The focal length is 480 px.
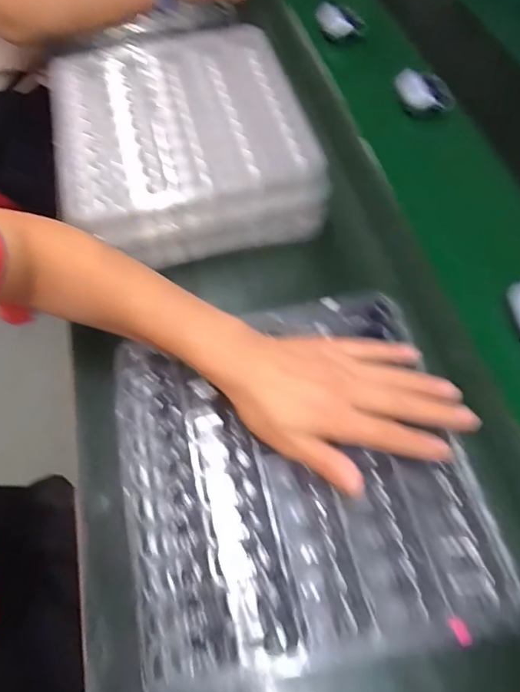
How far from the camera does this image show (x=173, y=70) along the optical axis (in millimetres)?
540

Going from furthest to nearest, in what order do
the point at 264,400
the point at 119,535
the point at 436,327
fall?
the point at 436,327
the point at 119,535
the point at 264,400

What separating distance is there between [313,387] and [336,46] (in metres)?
0.628

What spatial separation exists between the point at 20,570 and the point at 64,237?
12.66 inches

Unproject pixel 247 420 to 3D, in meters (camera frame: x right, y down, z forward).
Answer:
(-0.011, 0.054, 0.368)

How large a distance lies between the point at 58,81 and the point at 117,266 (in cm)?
28.4

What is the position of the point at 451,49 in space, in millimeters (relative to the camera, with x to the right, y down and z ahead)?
(420, -662, 1047)

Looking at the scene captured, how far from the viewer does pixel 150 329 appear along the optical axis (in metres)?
0.367

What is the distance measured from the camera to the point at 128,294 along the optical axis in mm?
365

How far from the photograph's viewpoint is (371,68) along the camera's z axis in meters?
0.743

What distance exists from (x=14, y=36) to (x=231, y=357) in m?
0.559

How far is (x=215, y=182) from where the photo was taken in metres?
0.462

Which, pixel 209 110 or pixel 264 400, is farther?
pixel 209 110

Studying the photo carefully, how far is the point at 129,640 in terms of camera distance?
363 millimetres

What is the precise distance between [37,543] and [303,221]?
16.80 inches

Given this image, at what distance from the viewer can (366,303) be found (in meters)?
0.440

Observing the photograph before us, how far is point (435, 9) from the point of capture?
998 millimetres

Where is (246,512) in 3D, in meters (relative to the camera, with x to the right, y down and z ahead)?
(-0.013, 0.126, 0.382)

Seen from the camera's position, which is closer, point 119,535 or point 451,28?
point 119,535

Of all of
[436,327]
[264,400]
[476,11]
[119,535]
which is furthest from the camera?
[476,11]

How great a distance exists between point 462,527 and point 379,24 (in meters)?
0.709

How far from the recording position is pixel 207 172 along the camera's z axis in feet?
1.542
